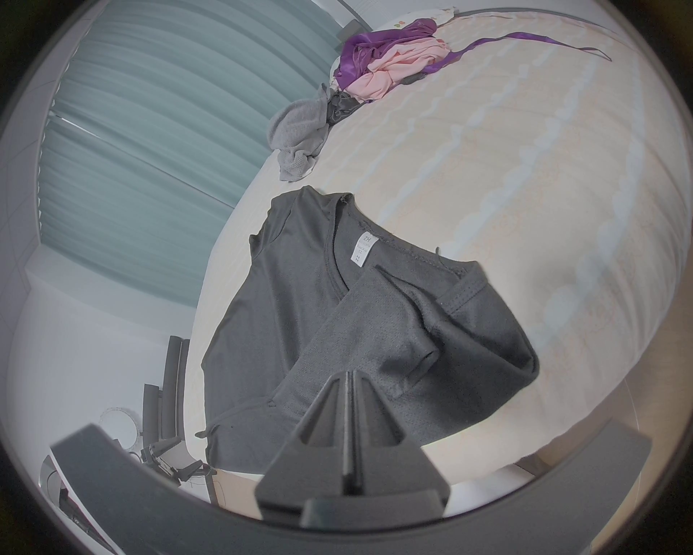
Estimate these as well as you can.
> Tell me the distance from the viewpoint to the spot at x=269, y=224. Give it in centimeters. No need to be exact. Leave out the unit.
38
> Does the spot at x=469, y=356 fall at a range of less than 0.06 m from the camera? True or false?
false
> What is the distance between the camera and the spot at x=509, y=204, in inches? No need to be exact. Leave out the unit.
4
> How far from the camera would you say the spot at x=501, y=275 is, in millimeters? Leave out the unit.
91
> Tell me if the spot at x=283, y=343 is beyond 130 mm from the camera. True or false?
true
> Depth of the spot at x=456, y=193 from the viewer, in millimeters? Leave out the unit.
128
